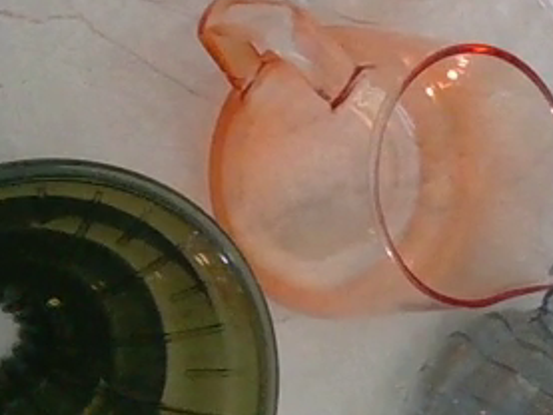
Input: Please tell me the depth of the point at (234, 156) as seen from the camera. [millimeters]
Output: 265 mm
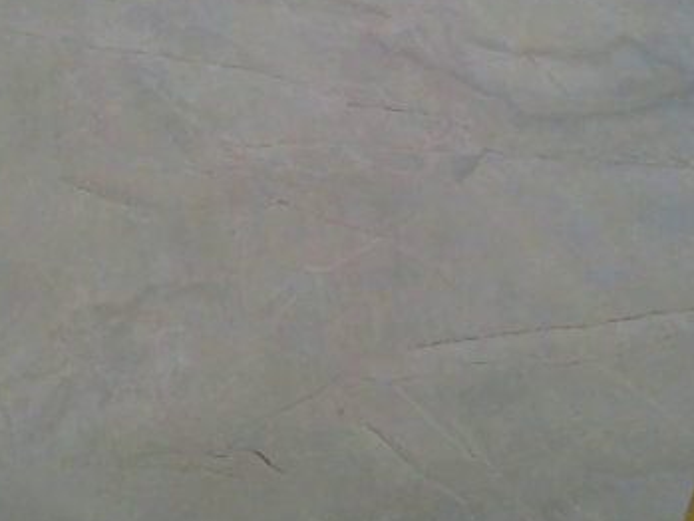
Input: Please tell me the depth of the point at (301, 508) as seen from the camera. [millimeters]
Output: 145 mm
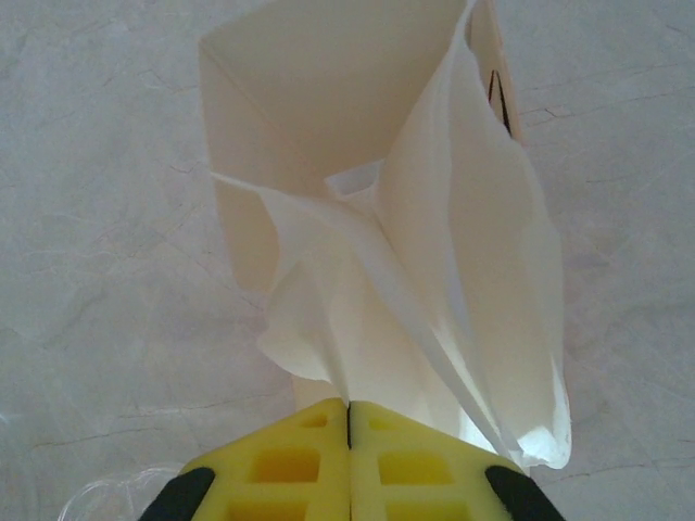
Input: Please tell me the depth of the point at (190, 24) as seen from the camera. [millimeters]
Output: 202 mm
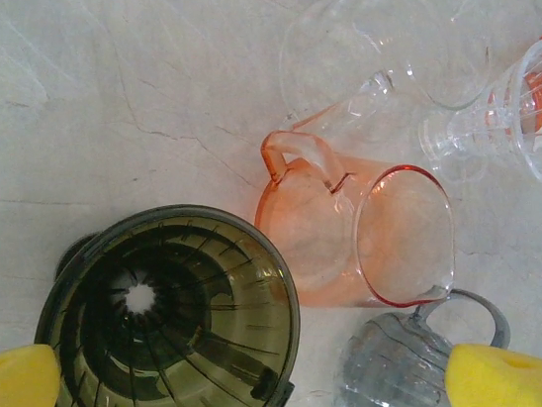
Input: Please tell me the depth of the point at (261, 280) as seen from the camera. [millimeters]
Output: 176 mm
